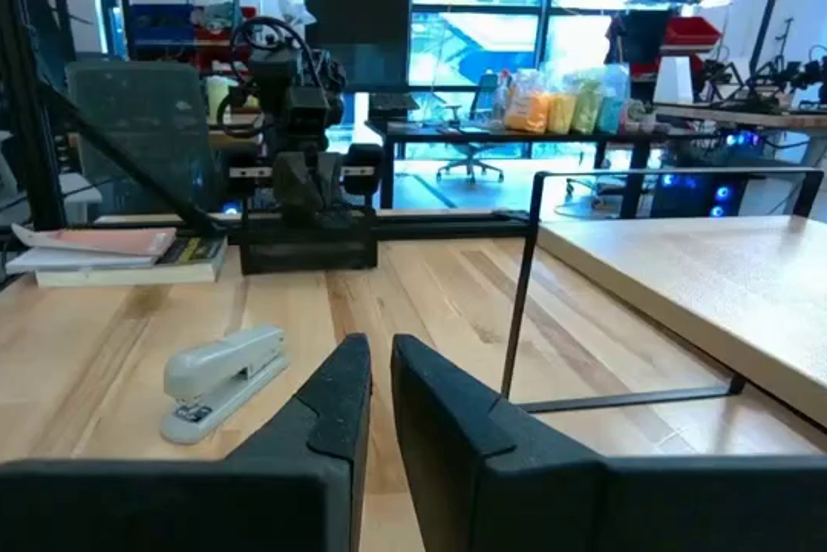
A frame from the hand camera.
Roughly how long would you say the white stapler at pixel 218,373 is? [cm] 10.6 cm
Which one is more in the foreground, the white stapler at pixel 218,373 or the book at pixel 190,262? the white stapler
